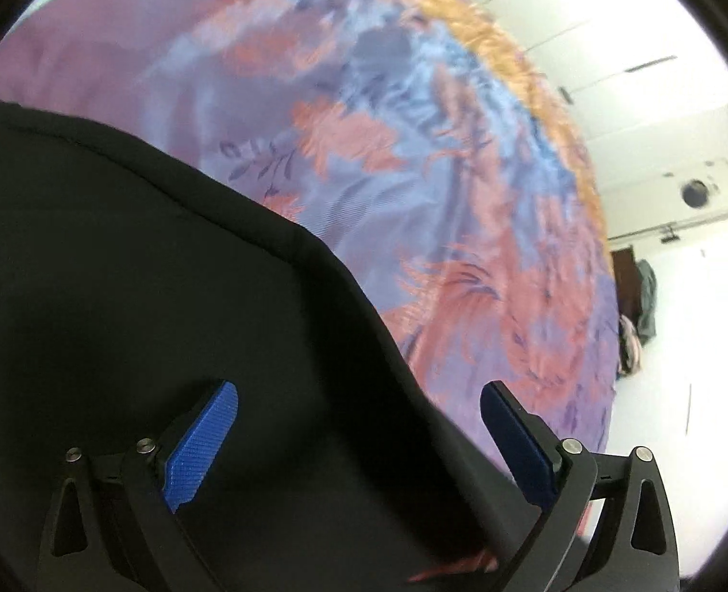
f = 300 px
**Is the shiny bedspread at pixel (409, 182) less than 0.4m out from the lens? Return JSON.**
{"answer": true}

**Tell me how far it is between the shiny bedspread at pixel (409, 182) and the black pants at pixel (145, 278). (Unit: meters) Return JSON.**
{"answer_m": 0.171}

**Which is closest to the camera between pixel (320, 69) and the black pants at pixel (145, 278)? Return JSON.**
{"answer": "black pants at pixel (145, 278)"}

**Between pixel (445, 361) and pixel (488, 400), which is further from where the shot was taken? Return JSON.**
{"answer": "pixel (445, 361)"}

